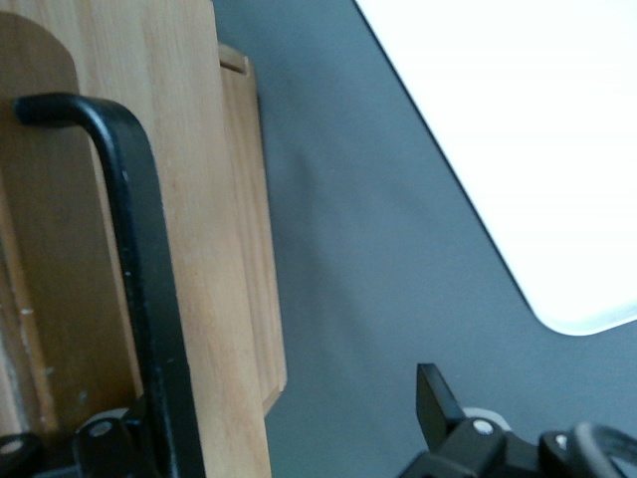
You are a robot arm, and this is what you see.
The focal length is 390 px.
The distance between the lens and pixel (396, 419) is 16.2 inches.
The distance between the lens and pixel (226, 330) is 6.6 inches.
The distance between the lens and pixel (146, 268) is 3.9 inches.
